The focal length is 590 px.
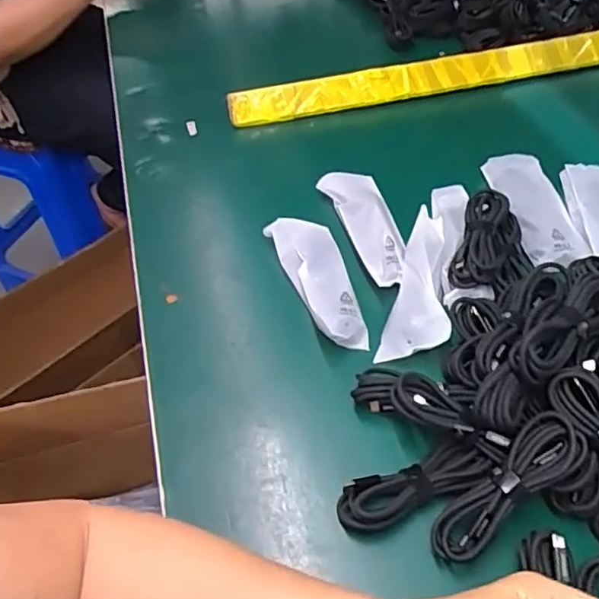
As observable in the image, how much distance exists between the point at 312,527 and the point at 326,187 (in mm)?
329

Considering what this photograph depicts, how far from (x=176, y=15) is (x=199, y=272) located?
25.24 inches

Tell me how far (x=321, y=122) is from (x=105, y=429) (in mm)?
588

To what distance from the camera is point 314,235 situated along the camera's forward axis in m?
0.528

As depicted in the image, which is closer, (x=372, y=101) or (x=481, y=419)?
(x=481, y=419)

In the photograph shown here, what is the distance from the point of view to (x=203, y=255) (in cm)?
56.8

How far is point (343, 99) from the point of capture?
2.329 feet

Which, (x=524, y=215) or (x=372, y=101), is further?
(x=372, y=101)

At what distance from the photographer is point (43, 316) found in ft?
3.633

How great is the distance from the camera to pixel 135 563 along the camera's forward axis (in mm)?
326

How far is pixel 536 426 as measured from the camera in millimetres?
373

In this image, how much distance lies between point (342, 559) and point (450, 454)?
0.100m

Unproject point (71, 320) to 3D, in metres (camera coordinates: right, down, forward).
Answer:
(-0.421, 0.038, 1.112)

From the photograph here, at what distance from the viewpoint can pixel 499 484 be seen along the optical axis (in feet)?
1.190

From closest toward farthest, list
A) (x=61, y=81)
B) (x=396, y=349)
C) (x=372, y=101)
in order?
(x=396, y=349) → (x=372, y=101) → (x=61, y=81)

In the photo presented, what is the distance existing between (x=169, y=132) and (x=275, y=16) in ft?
1.478

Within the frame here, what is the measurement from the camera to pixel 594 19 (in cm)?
78.3

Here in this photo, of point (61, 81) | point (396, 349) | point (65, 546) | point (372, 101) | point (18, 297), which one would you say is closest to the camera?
point (65, 546)

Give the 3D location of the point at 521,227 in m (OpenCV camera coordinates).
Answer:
(0.205, -0.067, 0.535)

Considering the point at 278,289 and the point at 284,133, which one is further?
the point at 284,133

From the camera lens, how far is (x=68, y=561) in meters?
0.321

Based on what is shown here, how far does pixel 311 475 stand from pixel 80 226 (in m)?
1.006

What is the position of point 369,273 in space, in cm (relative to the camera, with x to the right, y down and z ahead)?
(6.1, -2.3, 51.0)
